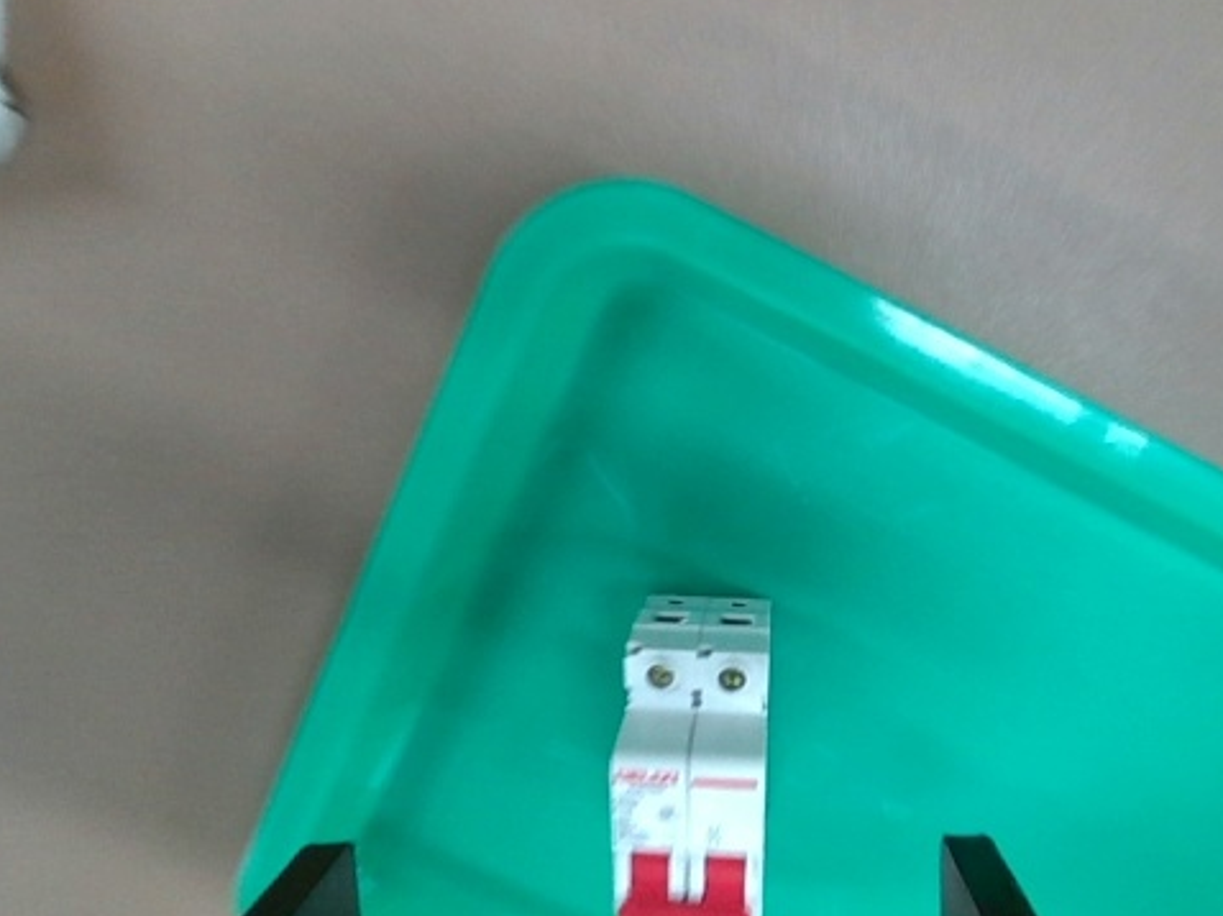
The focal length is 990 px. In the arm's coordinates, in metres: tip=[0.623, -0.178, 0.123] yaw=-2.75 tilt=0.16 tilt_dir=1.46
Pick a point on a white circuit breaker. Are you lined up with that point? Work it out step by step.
White circuit breaker: at (689, 758)
Going straight down, the gripper lands at: (692, 655)
Gap right in the picture ≈ 0.001 m
Gap up in the picture ≈ -0.017 m
Picture right, in the arm's axes = (cos(yaw), sin(yaw)) = (cos(-2.75), sin(-2.75)) = (-0.924, -0.382)
Picture up, in the arm's axes = (-sin(yaw), cos(yaw)) = (0.382, -0.924)
Move = gap right × picture right + gap up × picture up = 0.001 × (-0.924, -0.382) + (-0.017) × (0.382, -0.924) = (-0.007, 0.015) m
New position = tip + move = (0.623, -0.178) + (-0.007, 0.015) = (0.616, -0.163) m
Distance to move = √((-0.007)² + 0.015²) = 0.017 m
Lined up (within 0.02 m)? 0.017 < 0.02, so yes
